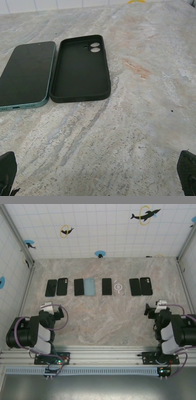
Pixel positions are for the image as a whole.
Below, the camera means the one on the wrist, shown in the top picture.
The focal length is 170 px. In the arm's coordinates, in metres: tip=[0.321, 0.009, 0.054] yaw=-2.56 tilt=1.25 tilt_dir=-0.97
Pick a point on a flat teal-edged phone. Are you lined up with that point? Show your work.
Flat teal-edged phone: pixel (24, 75)
Going straight down, the gripper lands at: (101, 188)
Error right in the picture ≈ -0.100 m
Error up in the picture ≈ 0.140 m
Picture right, in the arm's axes = (cos(yaw), sin(yaw)) = (cos(-2.56), sin(-2.56)) = (-0.836, -0.549)
Picture up, in the arm's axes = (-sin(yaw), cos(yaw)) = (0.549, -0.836)
Move = error right × picture right + error up × picture up = -0.100 × (-0.836, -0.549) + 0.140 × (0.549, -0.836) = (0.160, -0.062) m
New position = tip + move = (0.321, 0.009) + (0.160, -0.062) = (0.481, -0.053) m
Distance to move = √(0.160² + (-0.062)²) = 0.172 m
Lined up (within 0.02 m)? 0.172 ≥ 0.02, so no
